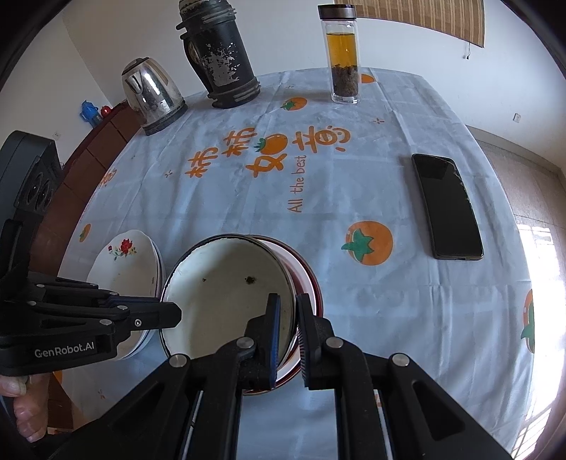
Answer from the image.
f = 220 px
Along the camera's viewing axis, the spot at column 382, row 381 is 2.5 inches out.
Measured from the camera, the spot at column 163, row 315 is 5.0 inches away.
Seen from the camera, the spot at column 331, row 214 lies at a depth of 9.6 inches.
